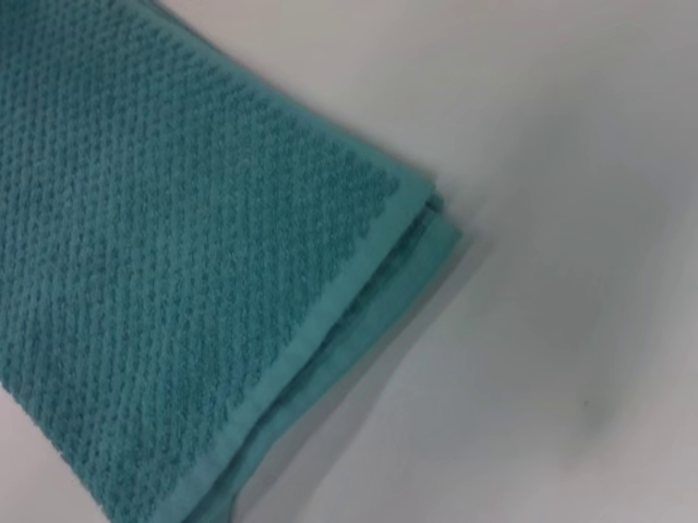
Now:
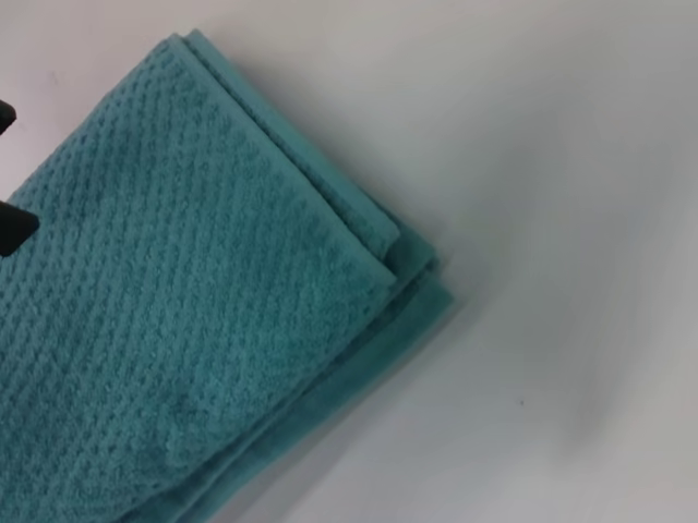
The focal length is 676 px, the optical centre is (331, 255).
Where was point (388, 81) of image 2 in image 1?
[455, 68]
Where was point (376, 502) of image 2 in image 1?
[431, 503]
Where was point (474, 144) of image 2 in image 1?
[545, 136]
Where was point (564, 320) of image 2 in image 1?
[634, 322]
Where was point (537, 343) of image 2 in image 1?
[604, 345]
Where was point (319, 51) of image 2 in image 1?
[382, 36]
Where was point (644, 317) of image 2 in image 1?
out of view
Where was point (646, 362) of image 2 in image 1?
out of view
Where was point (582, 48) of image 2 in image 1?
[662, 37]
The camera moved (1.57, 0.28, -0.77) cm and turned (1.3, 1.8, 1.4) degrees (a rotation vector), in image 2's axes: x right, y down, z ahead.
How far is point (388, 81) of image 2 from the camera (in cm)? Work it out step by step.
Match in image 1: (455, 68)
Lens distortion: small
Without the rotation = (455, 68) rotated by (-1.3, -1.8, -1.4) degrees = (428, 83)
Shift in x = 428 - 388 = 40 px
Pixels from centre = 428 - 331 = 97 px
Depth = (focal length × move right - pixels from centre × move ahead) / shift = (676 × 1.57 - 97 × (-0.77)) / 40 = (1061.32 - (-74.69)) / 40 = 1136.01 / 40 = 28.4 cm
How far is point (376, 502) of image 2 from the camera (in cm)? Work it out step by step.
Match in image 1: (431, 503)
Lens distortion: small
Without the rotation = (431, 503) rotated by (-1.3, -1.8, -1.4) degrees = (416, 517)
Shift in x = 416 - 376 = 40 px
Pixels from centre = 416 - 331 = 85 px
Depth = (focal length × move right - pixels from centre × move ahead) / shift = (676 × 1.57 - 85 × (-0.77)) / 40 = (1061.32 - (-65.45)) / 40 = 1126.77 / 40 = 28.2 cm
